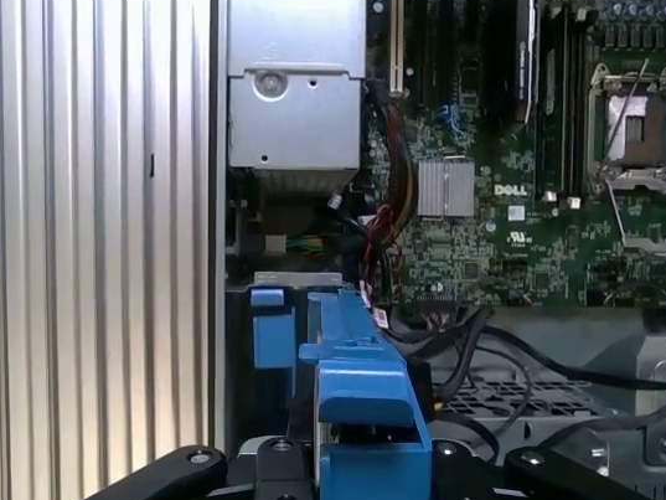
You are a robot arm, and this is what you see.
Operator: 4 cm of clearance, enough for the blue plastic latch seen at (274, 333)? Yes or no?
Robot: Yes
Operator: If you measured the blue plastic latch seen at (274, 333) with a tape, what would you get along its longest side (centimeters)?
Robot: 4.0
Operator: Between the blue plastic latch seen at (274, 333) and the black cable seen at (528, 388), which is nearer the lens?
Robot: blue plastic latch
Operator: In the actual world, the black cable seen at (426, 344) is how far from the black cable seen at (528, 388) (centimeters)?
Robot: 8.9
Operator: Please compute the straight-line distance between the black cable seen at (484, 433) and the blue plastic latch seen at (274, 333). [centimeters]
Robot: 15.8
